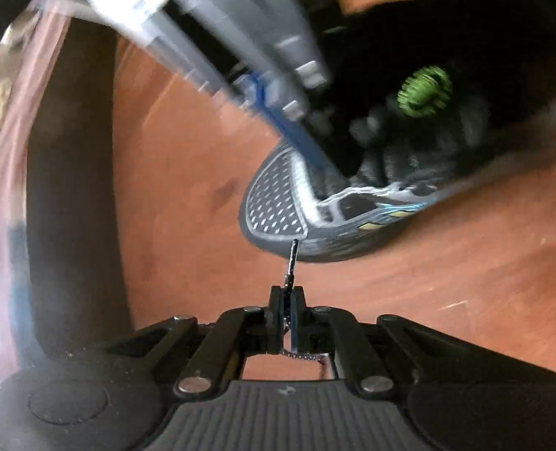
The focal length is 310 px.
which nearer the spot at pixel column 47, row 136 vs the spot at pixel column 223, row 296: spot at pixel column 223, row 296
the spot at pixel column 518, row 172 camera depth (centimeters): 13
the spot at pixel column 474, row 314 distance from the spot at pixel column 223, row 296 (centimeters): 25
